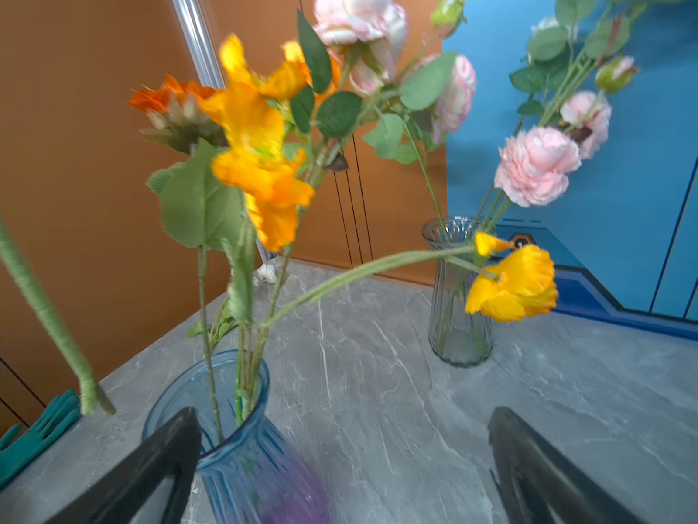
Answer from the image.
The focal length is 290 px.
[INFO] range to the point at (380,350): 55.1 centimetres
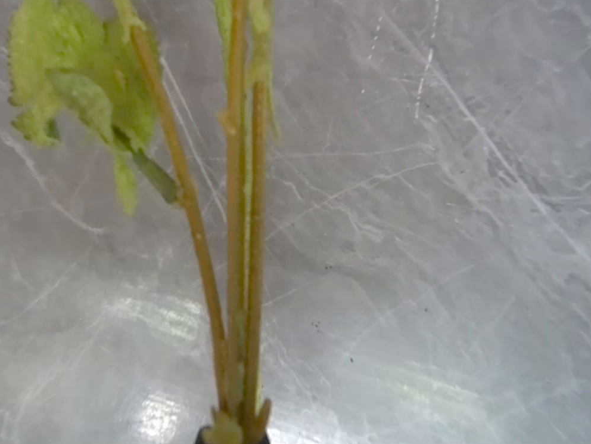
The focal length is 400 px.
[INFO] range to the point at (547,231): 16.1 centimetres
